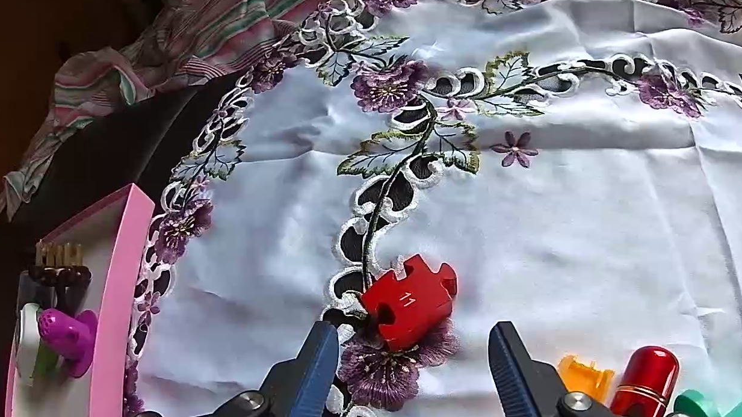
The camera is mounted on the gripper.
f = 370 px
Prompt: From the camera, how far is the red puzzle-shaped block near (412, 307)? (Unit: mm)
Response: 168 millimeters

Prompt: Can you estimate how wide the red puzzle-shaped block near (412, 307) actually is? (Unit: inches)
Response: 1.8 inches

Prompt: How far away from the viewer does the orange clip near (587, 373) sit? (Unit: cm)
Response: 14.0 centimeters

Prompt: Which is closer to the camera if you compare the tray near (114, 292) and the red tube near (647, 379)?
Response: The red tube

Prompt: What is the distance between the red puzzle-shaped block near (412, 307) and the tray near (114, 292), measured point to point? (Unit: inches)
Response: 7.9 inches

